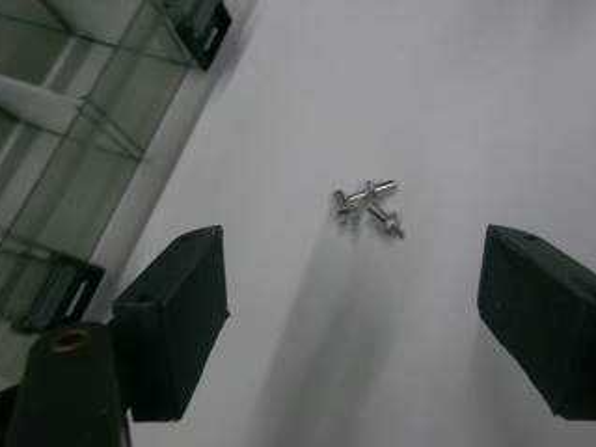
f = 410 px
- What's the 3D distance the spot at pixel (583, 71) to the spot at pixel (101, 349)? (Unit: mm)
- 194 millimetres
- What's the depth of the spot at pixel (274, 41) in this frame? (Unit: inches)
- 7.2 inches
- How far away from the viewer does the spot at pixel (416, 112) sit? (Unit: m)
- 0.164 metres
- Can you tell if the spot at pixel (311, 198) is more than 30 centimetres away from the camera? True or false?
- false
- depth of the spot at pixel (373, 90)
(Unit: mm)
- 169 millimetres
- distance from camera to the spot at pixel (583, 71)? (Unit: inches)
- 6.3 inches
